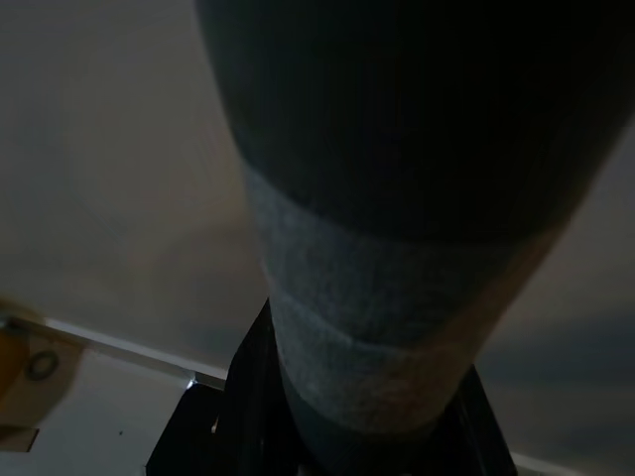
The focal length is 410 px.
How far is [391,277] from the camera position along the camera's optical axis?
2.07 inches

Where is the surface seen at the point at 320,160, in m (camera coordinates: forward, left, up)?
(0.049, 0.000, 0.009)

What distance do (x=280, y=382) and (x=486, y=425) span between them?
35mm

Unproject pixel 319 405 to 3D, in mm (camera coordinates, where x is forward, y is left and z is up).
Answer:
(64, 0, -27)

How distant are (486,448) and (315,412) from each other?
28 millimetres

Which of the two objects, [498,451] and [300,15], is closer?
[300,15]

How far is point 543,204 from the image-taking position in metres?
0.050

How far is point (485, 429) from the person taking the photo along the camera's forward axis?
0.219ft

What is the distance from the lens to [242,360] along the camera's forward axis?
0.070 metres

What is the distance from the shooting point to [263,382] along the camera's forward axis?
6.5 centimetres

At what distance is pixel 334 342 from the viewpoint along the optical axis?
0.197 feet

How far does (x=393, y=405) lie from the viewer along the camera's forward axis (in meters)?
0.064

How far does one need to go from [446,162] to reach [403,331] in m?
0.024

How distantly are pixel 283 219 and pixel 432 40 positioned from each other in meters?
0.029

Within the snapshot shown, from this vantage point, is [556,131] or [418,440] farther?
[418,440]

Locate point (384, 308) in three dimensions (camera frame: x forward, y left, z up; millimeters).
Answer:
(55, -9, -10)

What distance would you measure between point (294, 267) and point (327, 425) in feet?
0.087

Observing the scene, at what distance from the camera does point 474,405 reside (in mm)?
69

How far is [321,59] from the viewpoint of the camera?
0.045 meters
